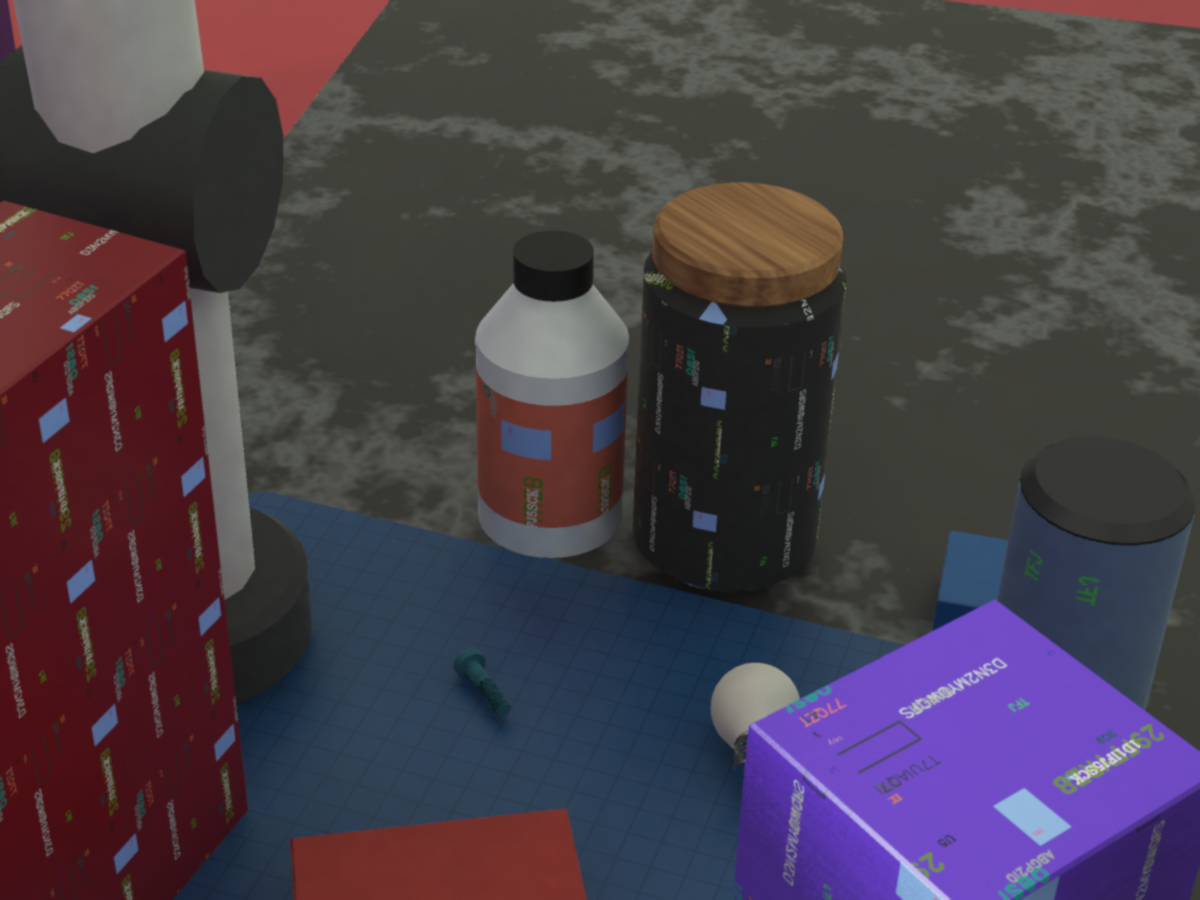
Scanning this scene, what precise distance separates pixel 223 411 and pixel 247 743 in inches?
4.71

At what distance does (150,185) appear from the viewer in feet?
1.93

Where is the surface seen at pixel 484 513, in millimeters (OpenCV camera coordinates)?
(-46, 25, 790)

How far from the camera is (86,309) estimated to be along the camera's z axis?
0.52m

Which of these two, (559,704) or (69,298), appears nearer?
(69,298)

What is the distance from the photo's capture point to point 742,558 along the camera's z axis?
75.1cm

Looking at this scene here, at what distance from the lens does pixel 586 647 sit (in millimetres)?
740

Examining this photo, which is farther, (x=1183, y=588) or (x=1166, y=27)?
(x=1166, y=27)

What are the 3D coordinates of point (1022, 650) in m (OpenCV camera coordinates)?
(0.093, 0.044, 0.437)

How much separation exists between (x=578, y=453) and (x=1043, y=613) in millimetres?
209

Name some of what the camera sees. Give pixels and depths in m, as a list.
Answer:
- bottle (551, 404): 0.740 m

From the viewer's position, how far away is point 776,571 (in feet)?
2.49

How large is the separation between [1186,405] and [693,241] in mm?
297

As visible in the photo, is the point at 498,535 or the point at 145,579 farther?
the point at 498,535

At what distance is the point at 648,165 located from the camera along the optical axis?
1.05 meters

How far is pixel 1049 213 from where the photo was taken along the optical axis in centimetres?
102.2

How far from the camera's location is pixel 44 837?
55.5 cm
